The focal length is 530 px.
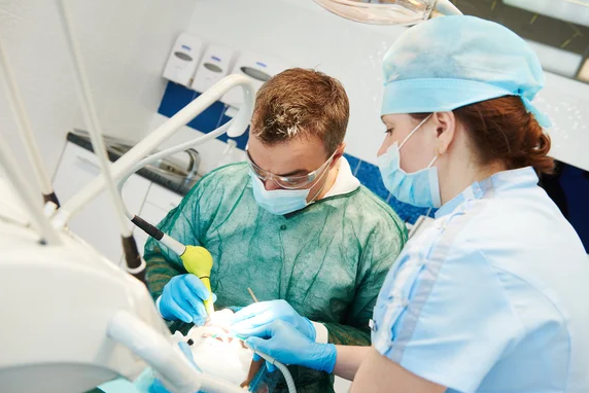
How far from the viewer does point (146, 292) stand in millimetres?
570

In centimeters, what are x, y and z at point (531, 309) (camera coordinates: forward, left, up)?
(83, -38, -18)

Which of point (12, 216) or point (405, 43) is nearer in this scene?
point (12, 216)

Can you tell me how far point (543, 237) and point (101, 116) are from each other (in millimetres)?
3314

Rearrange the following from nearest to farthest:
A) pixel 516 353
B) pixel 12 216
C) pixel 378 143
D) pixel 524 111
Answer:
pixel 12 216 < pixel 516 353 < pixel 524 111 < pixel 378 143

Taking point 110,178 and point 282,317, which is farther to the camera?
point 282,317

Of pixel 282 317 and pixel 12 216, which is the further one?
pixel 282 317

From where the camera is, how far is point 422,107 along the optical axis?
114 cm

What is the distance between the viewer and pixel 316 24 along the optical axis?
11.5 ft

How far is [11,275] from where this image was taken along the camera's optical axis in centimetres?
45

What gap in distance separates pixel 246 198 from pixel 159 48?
8.45 feet

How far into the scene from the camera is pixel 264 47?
12.0 feet

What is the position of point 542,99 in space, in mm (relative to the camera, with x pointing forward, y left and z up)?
(2999, -1411, 554)

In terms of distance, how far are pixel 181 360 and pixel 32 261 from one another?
17 centimetres

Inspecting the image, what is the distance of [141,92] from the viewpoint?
3.83 m

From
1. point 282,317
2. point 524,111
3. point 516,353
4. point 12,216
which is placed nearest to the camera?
point 12,216

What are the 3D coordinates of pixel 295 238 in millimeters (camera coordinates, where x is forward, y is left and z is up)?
(1534, -2, -121)

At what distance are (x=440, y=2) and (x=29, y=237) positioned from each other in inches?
45.7

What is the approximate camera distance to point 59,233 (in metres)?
0.55

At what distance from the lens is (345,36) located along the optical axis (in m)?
3.42

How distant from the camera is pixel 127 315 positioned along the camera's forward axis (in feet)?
1.68

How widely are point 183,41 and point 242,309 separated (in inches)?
113

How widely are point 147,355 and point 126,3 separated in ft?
11.1
